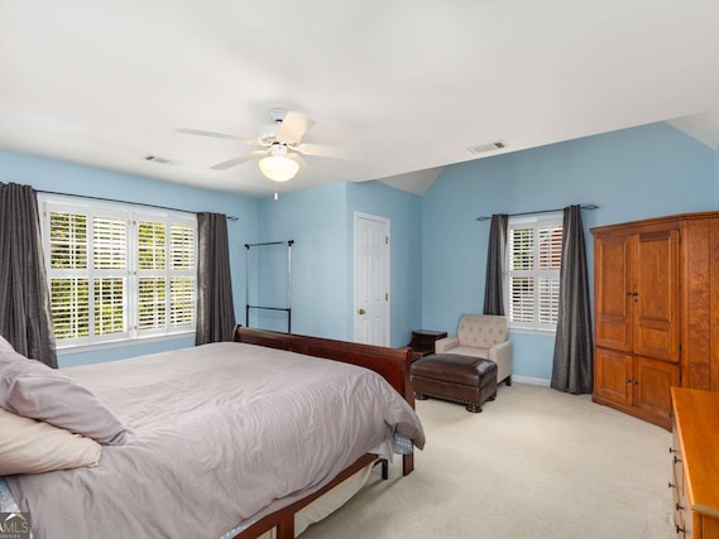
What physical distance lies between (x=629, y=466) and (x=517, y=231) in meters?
3.11

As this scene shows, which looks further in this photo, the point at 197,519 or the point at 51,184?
the point at 51,184

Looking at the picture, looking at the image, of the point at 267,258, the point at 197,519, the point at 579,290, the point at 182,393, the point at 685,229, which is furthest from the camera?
the point at 267,258

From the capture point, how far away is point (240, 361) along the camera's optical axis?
9.11ft

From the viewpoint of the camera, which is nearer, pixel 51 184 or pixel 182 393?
pixel 182 393

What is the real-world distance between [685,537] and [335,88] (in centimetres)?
257

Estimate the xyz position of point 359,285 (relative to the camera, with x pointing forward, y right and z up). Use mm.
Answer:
(4840, -4, -209)

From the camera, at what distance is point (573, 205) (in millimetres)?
4718

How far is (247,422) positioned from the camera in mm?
1738

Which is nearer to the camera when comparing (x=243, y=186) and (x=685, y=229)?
(x=685, y=229)

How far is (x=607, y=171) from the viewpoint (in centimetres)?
455

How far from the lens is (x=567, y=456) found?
3.00 metres

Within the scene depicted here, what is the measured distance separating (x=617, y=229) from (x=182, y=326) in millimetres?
5059

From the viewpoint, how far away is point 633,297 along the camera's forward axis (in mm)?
3823

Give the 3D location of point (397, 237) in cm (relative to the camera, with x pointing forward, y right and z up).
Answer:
(561, 55, 47)

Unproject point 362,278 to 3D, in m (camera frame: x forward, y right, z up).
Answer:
(4.89, 0.03, -0.11)

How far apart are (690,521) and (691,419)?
0.53 metres

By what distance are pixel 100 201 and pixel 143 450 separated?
353 centimetres

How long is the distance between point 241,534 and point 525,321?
14.7 ft

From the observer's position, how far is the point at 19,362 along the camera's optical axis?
1.49 metres

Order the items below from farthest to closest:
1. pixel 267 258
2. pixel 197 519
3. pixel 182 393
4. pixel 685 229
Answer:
pixel 267 258 → pixel 685 229 → pixel 182 393 → pixel 197 519

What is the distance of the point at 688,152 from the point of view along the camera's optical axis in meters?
4.03

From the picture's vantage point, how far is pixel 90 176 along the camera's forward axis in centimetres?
394
